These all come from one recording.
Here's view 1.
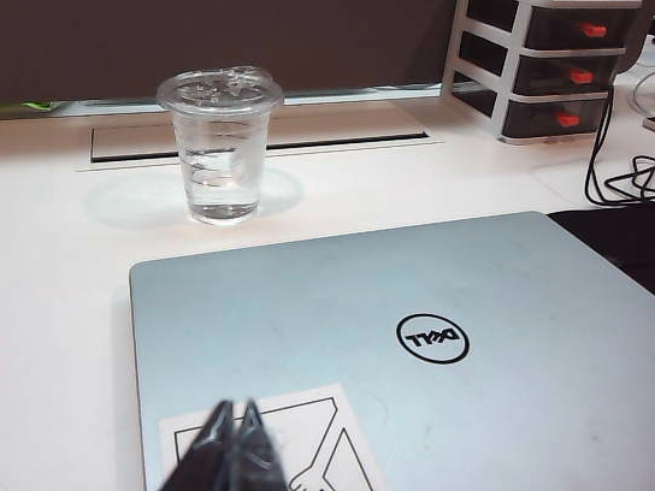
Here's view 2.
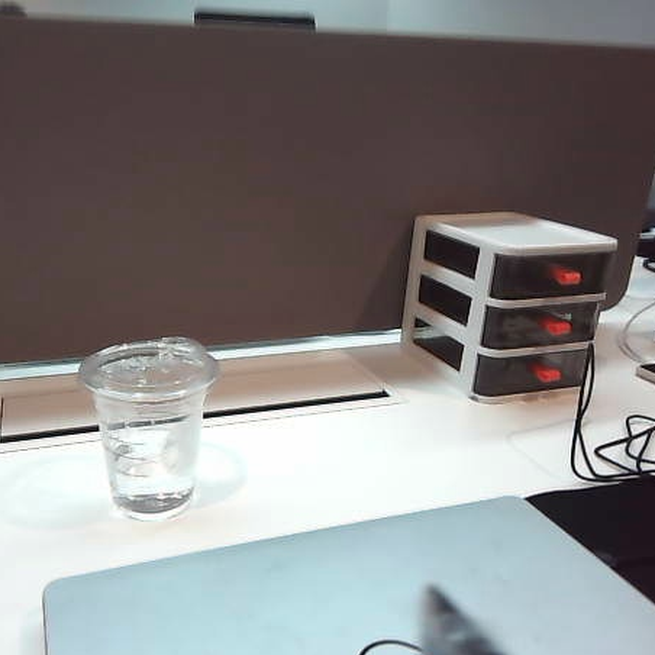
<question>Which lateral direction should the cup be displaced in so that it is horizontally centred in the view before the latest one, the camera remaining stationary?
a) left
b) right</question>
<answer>b)</answer>
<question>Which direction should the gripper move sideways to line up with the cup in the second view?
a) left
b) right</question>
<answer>a)</answer>
